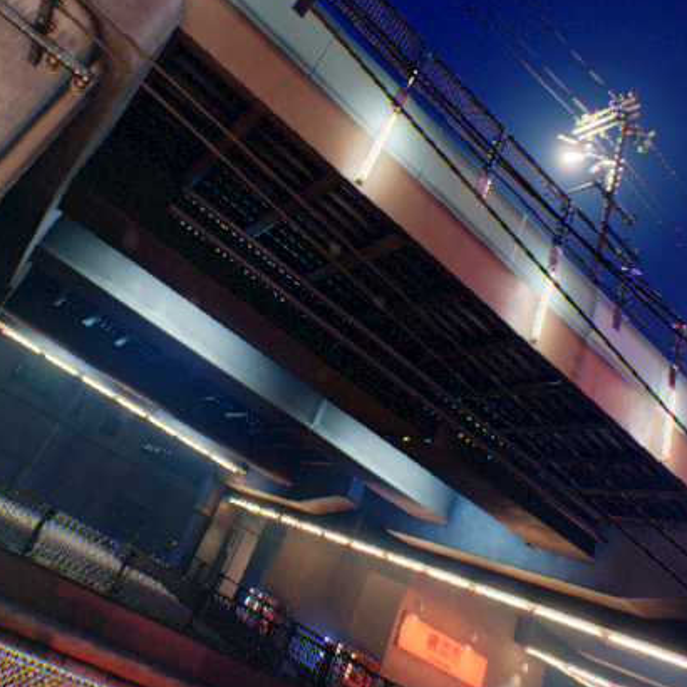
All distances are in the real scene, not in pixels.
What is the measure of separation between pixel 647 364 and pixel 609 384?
1.80 metres

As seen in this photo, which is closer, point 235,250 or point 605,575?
point 235,250

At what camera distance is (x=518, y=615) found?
3551cm

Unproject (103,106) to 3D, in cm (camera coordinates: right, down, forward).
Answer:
(-340, -335, 687)

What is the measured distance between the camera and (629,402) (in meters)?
13.5

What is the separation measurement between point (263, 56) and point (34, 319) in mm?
20166

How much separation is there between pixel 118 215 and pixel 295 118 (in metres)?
4.32

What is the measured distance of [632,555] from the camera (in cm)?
1720

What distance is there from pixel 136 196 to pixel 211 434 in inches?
797

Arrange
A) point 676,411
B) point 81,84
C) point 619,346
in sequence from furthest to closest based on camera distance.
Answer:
point 676,411, point 619,346, point 81,84

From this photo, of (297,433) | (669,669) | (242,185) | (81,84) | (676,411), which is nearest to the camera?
(81,84)

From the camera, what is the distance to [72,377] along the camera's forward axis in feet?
141

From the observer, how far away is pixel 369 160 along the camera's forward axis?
9318 mm

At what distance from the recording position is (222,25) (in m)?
7.75

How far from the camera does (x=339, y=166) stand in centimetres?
895

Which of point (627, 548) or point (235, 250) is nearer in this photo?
point (235, 250)

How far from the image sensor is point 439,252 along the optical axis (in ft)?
33.6

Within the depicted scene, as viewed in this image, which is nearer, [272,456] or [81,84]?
[81,84]

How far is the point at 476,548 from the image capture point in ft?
68.1

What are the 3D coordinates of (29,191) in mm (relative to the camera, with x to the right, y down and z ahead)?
(-5690, -2735, 8804)

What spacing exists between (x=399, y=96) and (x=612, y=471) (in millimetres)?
11958

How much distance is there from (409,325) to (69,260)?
9526 mm

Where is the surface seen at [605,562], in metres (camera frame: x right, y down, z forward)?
(7.39, 6.12, 17.60)
